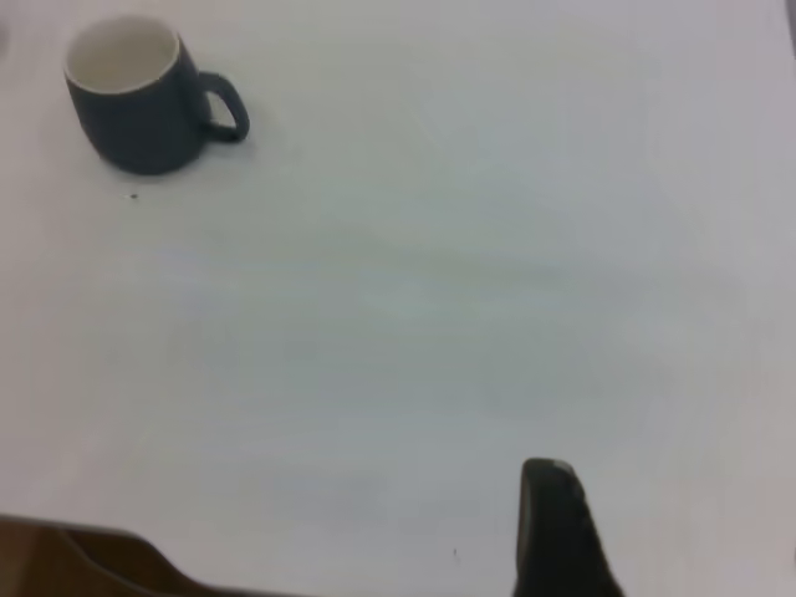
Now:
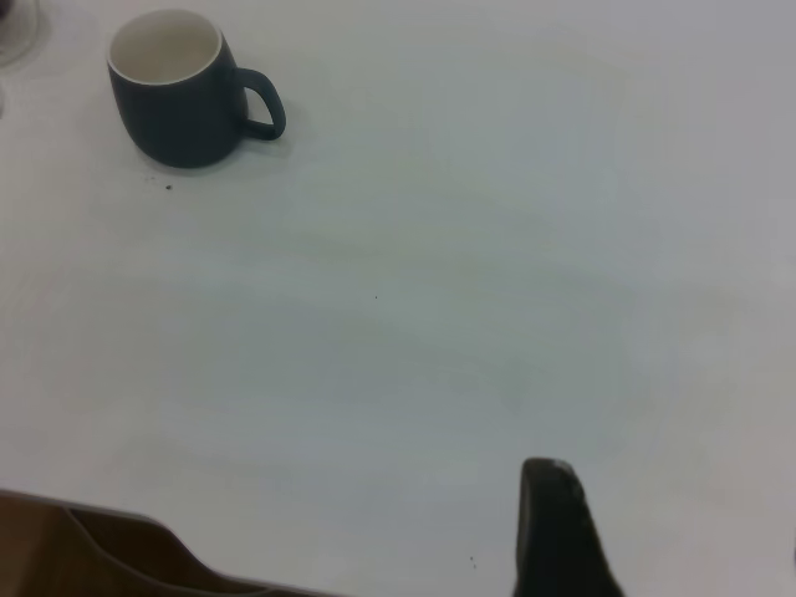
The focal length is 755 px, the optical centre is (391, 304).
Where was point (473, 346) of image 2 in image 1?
[449, 340]
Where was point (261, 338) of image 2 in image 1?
[236, 344]
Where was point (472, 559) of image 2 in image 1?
[457, 554]
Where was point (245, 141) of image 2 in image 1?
[209, 144]
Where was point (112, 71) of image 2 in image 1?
[69, 81]
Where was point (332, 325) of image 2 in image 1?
[307, 327]
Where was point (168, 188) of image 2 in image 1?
[133, 197]
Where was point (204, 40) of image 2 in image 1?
[161, 45]
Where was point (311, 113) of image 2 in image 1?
[276, 113]
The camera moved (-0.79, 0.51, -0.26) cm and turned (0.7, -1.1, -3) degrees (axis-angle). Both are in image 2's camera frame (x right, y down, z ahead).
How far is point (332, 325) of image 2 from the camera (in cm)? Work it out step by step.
Match in image 1: (307, 327)
Lens distortion: small
Corrected for the turn = (307, 327) rotated by (-0.7, 1.1, 3) degrees = (320, 332)
Parallax in x = 320 - 332 = -12 px
Pixels from centre = 320 - 391 = -71 px
Depth = (focal length * move right - pixels from centre * move ahead) / parallax = (755 * (-0.79) - (-71) * (-0.26)) / (-12) = (-596.45 - 18.46) / (-12) = -614.91 / (-12) = 51.2 cm
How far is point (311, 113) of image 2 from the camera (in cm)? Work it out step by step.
Match in image 1: (276, 113)
Lens distortion: small
Corrected for the turn = (276, 113) rotated by (-0.7, 1.1, 3) degrees = (301, 118)
Parallax in x = 301 - 311 = -10 px
Pixels from centre = 301 - 391 = -90 px
Depth = (focal length * move right - pixels from centre * move ahead) / parallax = (755 * (-0.79) - (-90) * (-0.26)) / (-10) = (-596.45 - 23.4) / (-10) = -619.85 / (-10) = 62.0 cm
